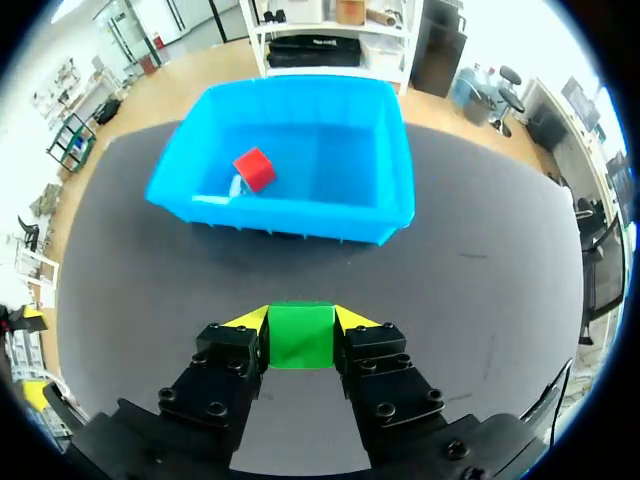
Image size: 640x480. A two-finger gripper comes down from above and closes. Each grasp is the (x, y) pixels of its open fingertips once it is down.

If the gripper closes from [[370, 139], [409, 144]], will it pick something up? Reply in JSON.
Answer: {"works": true}

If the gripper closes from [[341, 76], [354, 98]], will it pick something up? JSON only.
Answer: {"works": false, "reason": "finger_hits_object"}

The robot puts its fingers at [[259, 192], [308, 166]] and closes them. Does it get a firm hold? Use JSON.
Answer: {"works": false, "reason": "finger_hits_object"}

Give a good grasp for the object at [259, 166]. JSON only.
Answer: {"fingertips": [[236, 189], [278, 162]]}

